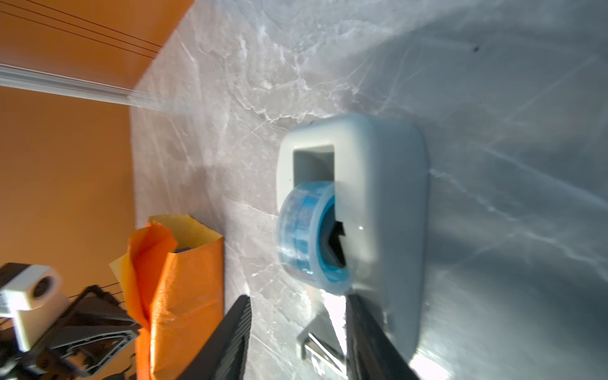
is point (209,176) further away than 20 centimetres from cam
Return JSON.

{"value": true}

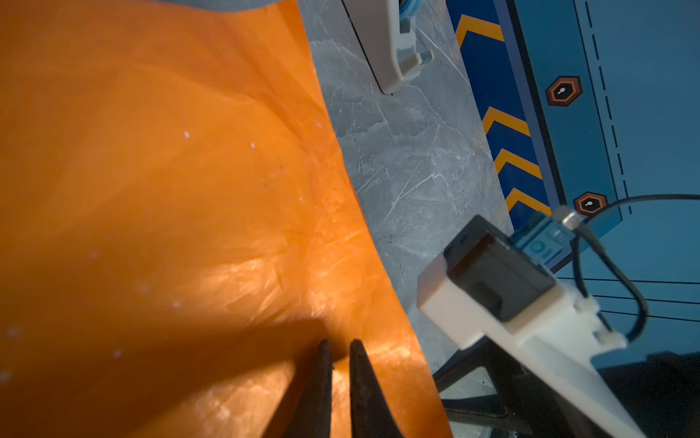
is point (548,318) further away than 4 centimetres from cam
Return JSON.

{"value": true}

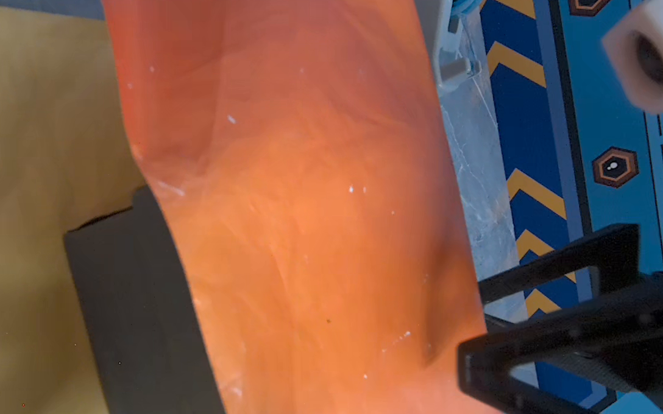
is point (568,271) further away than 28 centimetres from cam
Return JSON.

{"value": false}

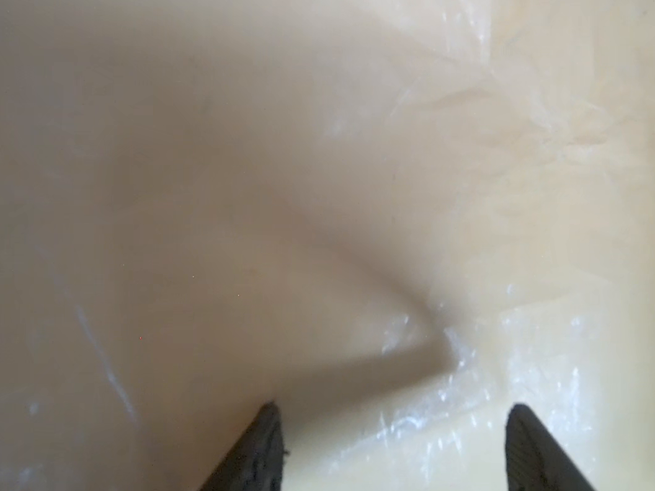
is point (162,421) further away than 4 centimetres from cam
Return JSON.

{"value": true}

